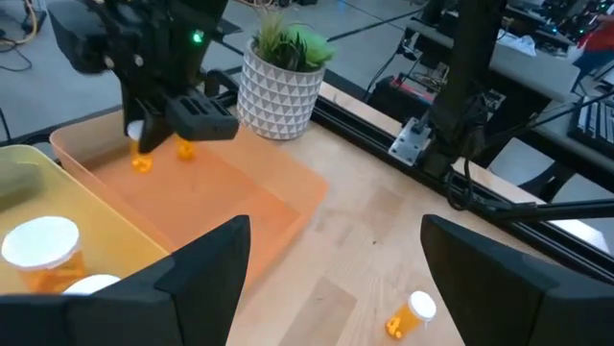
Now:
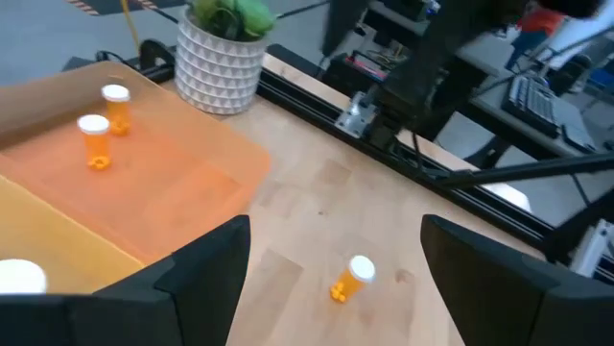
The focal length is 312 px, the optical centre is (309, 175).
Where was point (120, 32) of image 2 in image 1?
hidden
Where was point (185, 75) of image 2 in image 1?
[247, 103]
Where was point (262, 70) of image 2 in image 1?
[317, 97]
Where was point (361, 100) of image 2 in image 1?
[413, 126]
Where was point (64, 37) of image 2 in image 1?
hidden
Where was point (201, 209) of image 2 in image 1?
[259, 233]
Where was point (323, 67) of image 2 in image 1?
[370, 91]
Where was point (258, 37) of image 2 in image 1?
[317, 68]
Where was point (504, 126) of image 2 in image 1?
[571, 154]
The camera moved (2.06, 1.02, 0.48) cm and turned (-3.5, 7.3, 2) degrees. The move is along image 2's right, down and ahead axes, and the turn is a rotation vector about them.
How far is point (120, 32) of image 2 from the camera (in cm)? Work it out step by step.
Same point in image 1: hidden, so can't triangulate
Estimated depth ≈ 217.2 cm
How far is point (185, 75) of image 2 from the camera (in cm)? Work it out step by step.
Same point in image 1: (247, 103)
Lens distortion: small
With the camera's turn undone = (247, 103) rotated by (3.5, -7.3, -2) degrees = (200, 83)
Disparity in x = 200 − 185 = 15 px
Pixels from centre = 200 − 309 = -109 px
Depth = (focal length × move right − pixels from centre × move ahead) ÷ disparity = (312 × 2.06 − (-109) × 0.48) ÷ 15 = (642.72 − (-52.32)) ÷ 15 = 695.04 ÷ 15 = 46.3 cm
